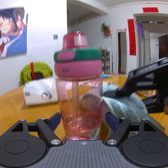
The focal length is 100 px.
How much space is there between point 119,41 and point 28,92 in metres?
3.010

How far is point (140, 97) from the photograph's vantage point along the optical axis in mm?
342

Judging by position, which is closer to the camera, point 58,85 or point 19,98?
point 58,85

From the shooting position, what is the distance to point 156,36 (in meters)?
2.798

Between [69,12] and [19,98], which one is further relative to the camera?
[69,12]

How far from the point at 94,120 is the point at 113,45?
121.81 inches

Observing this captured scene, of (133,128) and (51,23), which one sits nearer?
(133,128)

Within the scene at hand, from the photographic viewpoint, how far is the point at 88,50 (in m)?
0.106

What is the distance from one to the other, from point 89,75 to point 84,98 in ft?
0.092

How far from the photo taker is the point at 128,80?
0.139 m

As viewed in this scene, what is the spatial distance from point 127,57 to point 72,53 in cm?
288.1

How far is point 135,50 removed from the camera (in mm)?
2352

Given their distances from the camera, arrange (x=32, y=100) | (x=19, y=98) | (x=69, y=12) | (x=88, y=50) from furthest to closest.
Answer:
(x=69, y=12), (x=19, y=98), (x=32, y=100), (x=88, y=50)

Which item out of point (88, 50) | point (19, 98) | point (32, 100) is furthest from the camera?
point (19, 98)

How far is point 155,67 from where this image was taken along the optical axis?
0.111m

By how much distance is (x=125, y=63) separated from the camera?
2763 mm

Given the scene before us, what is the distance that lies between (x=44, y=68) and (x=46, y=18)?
98.6 centimetres

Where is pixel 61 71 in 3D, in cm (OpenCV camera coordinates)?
(-2.7, -1.5, 11.2)

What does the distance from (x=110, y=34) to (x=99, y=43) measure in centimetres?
50.4

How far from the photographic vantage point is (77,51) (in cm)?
10.4

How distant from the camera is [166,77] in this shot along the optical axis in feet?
0.359

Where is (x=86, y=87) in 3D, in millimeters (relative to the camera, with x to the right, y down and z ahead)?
(3, 4, 110)

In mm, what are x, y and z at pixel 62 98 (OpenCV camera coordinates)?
(-27, 18, 118)
